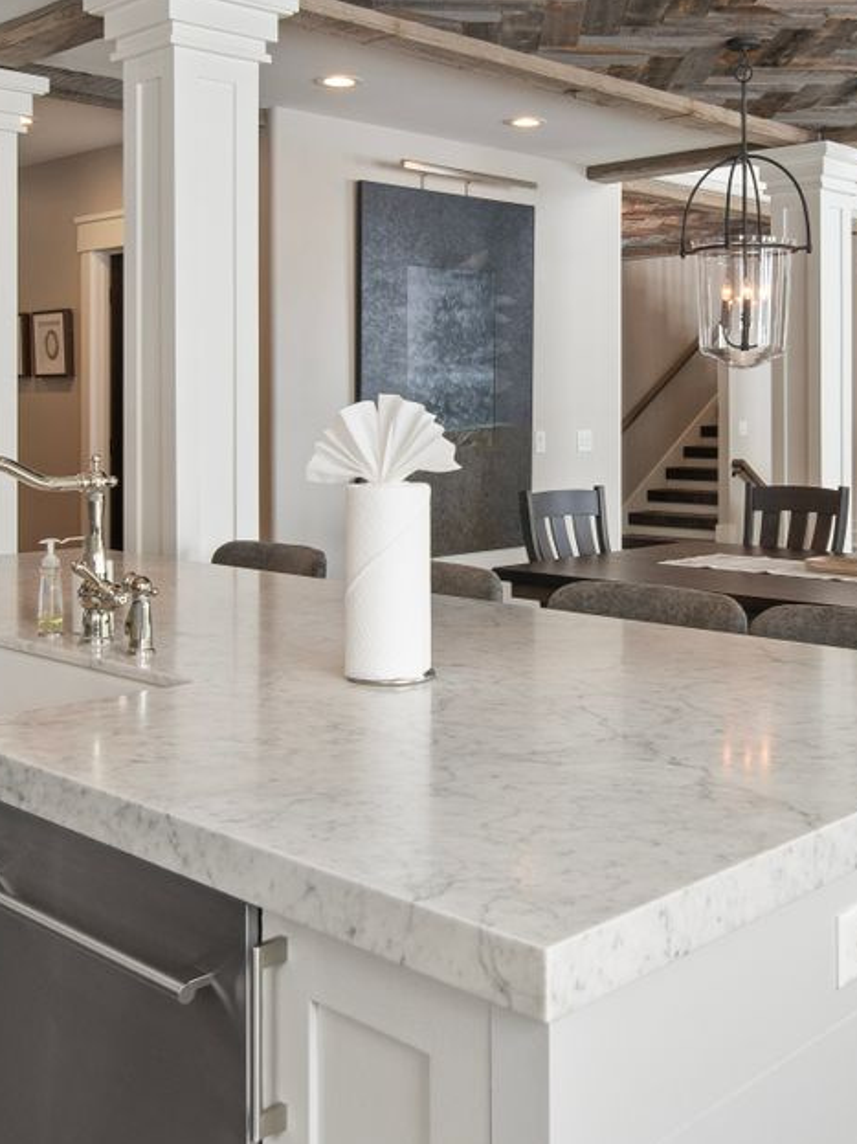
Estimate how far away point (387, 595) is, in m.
1.945
